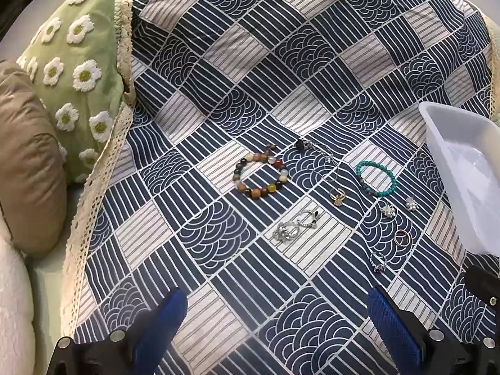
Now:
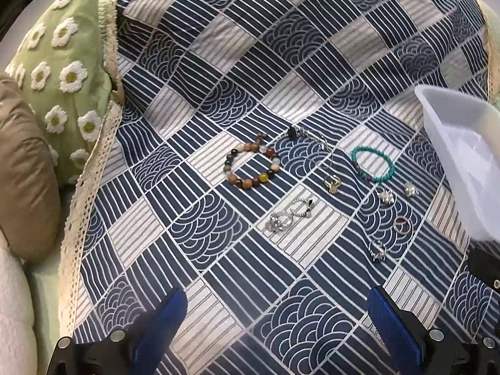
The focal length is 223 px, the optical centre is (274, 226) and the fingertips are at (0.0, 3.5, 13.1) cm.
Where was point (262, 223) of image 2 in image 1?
[269, 232]
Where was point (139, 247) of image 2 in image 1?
[146, 249]
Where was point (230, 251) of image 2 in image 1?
[238, 258]
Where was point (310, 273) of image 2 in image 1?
[314, 281]
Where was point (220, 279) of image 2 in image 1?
[227, 284]
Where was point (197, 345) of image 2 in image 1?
[203, 347]
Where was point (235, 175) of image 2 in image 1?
[244, 184]
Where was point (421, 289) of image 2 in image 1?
[418, 299]
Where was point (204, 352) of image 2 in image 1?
[209, 354]
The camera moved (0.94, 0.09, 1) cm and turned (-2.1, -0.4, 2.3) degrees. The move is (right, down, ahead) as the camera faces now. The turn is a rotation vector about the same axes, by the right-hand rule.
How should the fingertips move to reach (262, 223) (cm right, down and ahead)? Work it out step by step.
Match in image 1: (269, 232)
Lens distortion: small
With the camera's turn undone = (269, 232) rotated by (2.1, 0.4, -2.3) degrees = (271, 224)
Disparity in x = 271 - 262 = 9 px, too small to triangulate
Depth by eye ≈ 23.4 cm
Right of the camera = (x - centre x) · depth / focal length = (262 - 274) · 23.4 / 223 = -1.3 cm
Down from the camera = (y - centre y) · depth / focal length = (223 - 226) · 23.4 / 223 = -0.3 cm
Offset = (right, down, depth) - fingertips = (-1.3, -0.3, 23.4) - (0.0, 3.5, 13.1) = (-1.3, -3.8, 10.3) cm
Would closing now pinch that exact spot? no
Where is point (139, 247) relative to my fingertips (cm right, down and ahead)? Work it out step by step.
Match in image 1: (146, 249)
Lens distortion: too large to triangulate
Depth by eye ≈ 23.0 cm
Right of the camera ≈ -16.2 cm
Down from the camera ≈ 2.4 cm
Offset = (right, down, depth) - fingertips = (-16.2, 2.4, 23.0) - (0.0, 3.5, 13.1) = (-16.2, -1.1, 9.9) cm
Would closing now pinch that exact spot? no
